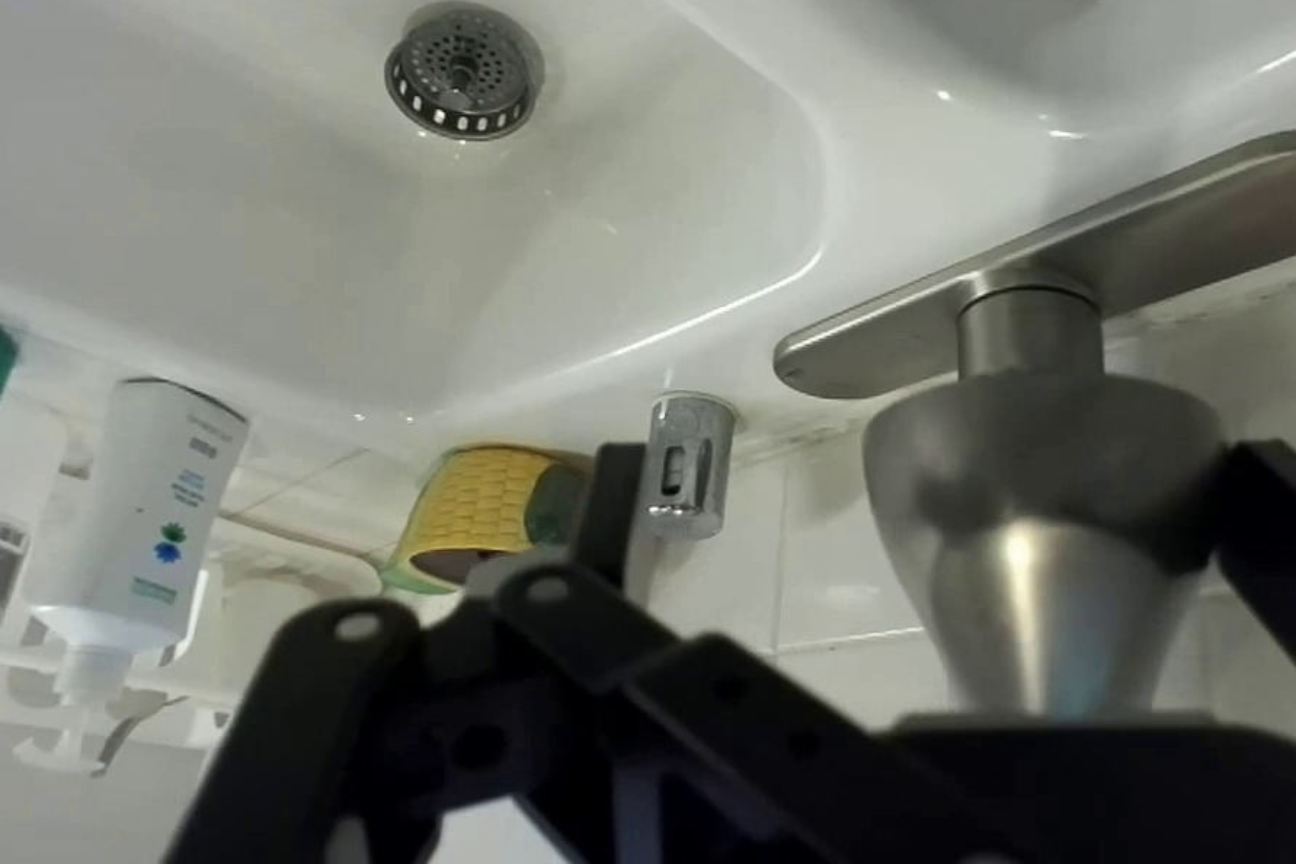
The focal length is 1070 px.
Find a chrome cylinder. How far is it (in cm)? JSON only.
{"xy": [694, 466], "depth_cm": 52.2}
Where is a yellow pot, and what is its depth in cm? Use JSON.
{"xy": [488, 506], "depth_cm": 58.9}
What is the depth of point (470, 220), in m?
0.652
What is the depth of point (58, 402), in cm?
62.2
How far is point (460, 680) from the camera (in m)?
0.110
